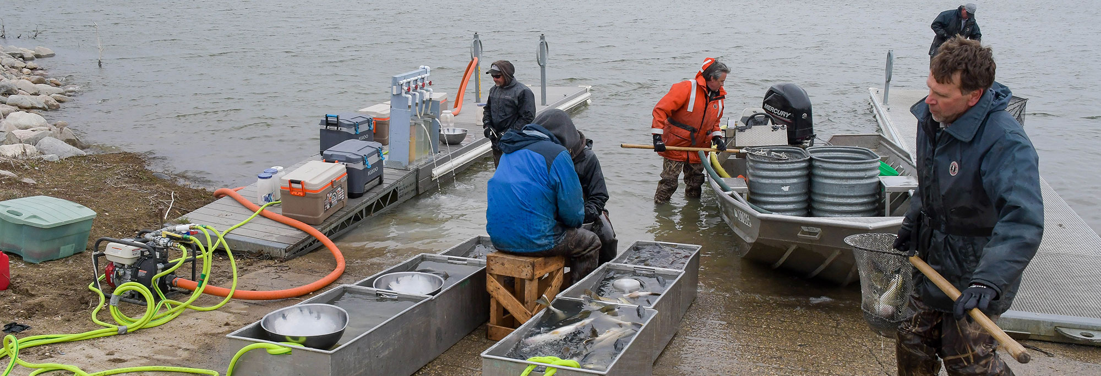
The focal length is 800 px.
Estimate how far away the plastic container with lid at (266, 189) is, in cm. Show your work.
Opposite edges: (264, 171), (267, 202)
Actual size ≈ 30.2 cm
Size in the image = √((267 - 264)² + (202 - 171)²) = 31 px
Distance from the camera = focal length · actual size / size in the image = 800 · 30.2 / 31 = 779.4 cm
